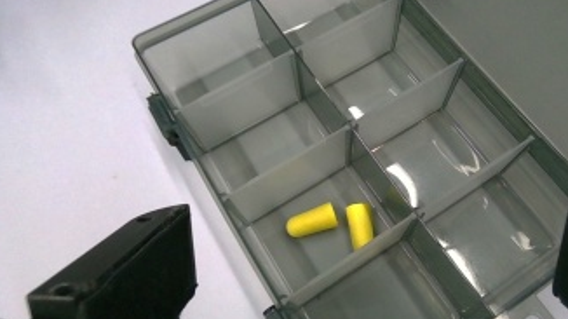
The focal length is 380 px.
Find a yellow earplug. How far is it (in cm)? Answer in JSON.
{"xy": [316, 220], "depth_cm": 18.1}
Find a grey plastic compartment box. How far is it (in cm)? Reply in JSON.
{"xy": [340, 128], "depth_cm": 17.9}
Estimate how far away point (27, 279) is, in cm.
18.6
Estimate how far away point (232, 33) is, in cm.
20.7
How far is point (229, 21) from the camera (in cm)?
19.8
